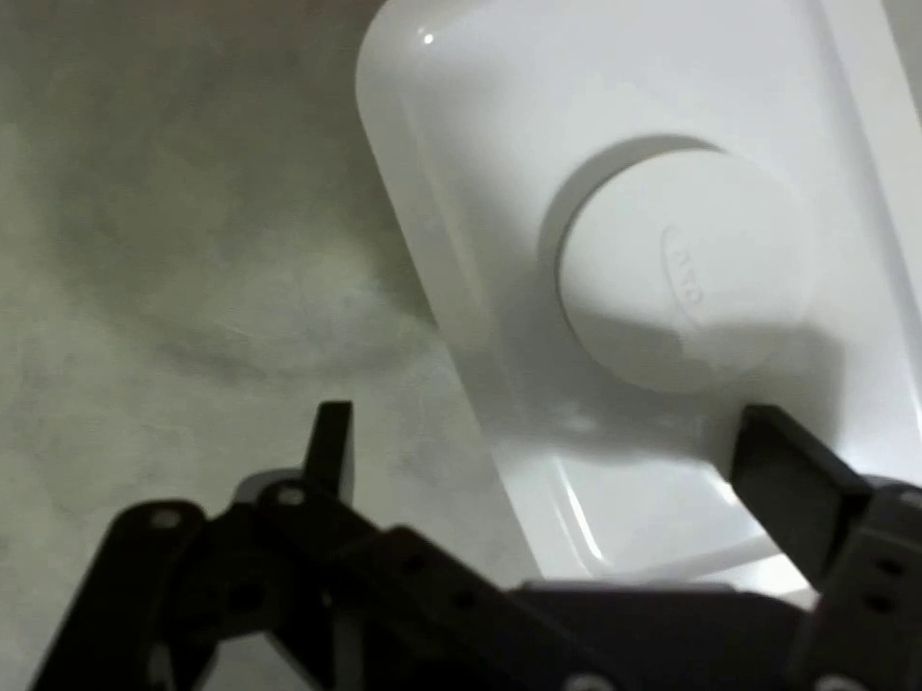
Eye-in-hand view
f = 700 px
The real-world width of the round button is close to 53 millimetres.
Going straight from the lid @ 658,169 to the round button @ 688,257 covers 20 millimetres.
